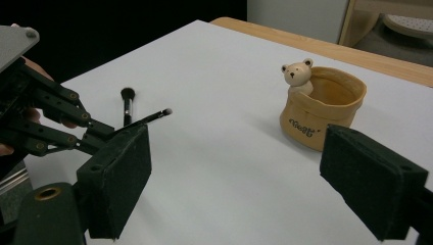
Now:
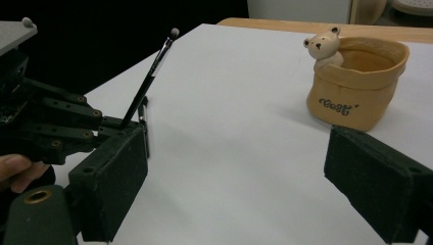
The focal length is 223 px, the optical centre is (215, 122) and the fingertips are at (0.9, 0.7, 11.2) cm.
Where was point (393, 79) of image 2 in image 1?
[350, 112]
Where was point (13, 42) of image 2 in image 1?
[17, 55]
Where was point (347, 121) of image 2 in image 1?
[310, 142]
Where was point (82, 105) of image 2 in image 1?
[72, 104]
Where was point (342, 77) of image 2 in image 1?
[309, 105]
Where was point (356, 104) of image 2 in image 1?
[318, 129]
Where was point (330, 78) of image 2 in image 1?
[299, 103]
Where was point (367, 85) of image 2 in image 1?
[327, 115]
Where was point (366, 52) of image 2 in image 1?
[335, 82]
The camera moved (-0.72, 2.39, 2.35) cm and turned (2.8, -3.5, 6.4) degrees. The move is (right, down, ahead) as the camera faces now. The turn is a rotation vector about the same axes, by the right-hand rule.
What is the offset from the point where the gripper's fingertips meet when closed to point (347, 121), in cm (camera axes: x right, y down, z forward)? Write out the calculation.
In image 1: (310, 142)
Lens distortion: small
With the camera's turn undone = (310, 142) rotated by (-2.8, 3.5, -6.4) degrees = (329, 142)
Parallax in y = 142 − 121 = 21 px
Pixels from centre = 142 − 122 = 20 px
Depth = (focal length × move down − pixels from centre × move ahead) ÷ parallax = (223 × 2.39 − 20 × 2.35) ÷ 21 = (532.97 − 47) ÷ 21 = 485.97 ÷ 21 = 23.1 cm
Right of the camera ≈ 13.8 cm
Down from the camera ≈ 0.0 cm
Offset = (right, down, depth) − fingertips = (13.8, 0.0, 23.1) − (0.9, 0.7, 11.2) = (12.9, -0.7, 11.9) cm
Between the fingers? no
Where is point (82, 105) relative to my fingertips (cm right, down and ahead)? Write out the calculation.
In image 1: (72, 104)
Lens distortion: small
With the camera's turn undone = (72, 104) rotated by (-2.8, 3.5, -6.4) degrees = (90, 130)
Parallax in y = 130 − 105 = 25 px
Pixels from centre = 130 − 122 = 8 px
Depth = (focal length × move down − pixels from centre × move ahead) ÷ parallax = (223 × 2.39 − 8 × 2.35) ÷ 25 = (532.97 − 18.8) ÷ 25 = 514.17 ÷ 25 = 20.6 cm
Right of the camera ≈ -12.5 cm
Down from the camera ≈ -1.6 cm
Offset = (right, down, depth) − fingertips = (-12.5, -1.6, 20.6) − (0.9, 0.7, 11.2) = (-13.4, -2.3, 9.4) cm
Between the fingers? no
